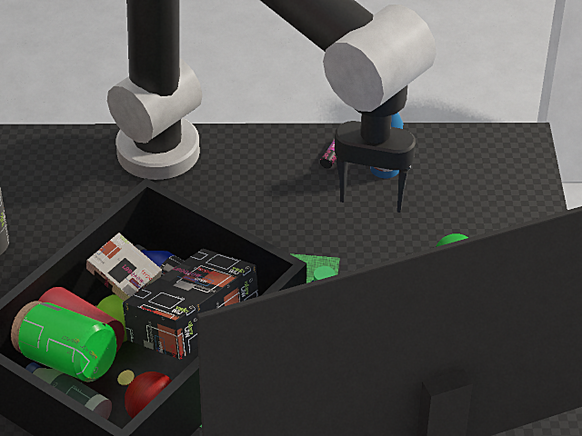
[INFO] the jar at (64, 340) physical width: 0.08 m
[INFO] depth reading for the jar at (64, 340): 2.10 m
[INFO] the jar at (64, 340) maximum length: 0.15 m
